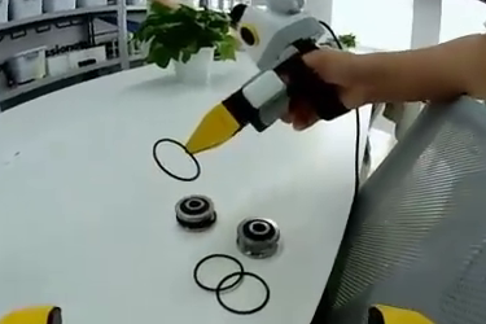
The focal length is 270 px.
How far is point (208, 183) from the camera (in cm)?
36.2
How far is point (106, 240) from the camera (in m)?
0.265
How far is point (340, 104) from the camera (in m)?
0.257
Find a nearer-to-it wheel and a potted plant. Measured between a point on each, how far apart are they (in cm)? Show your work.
Nearer-to-it wheel: at (196, 211), depth ≈ 28.1 cm
Potted plant: at (184, 33), depth ≈ 77.8 cm
Offset in the image plane ≈ 53.8 cm
Depth offset = 77.8 - 28.1 = 49.7 cm
Distance = sqrt(offset in the image plane^2 + depth offset^2) = sqrt(53.8^2 + 49.7^2) = 73.2 cm
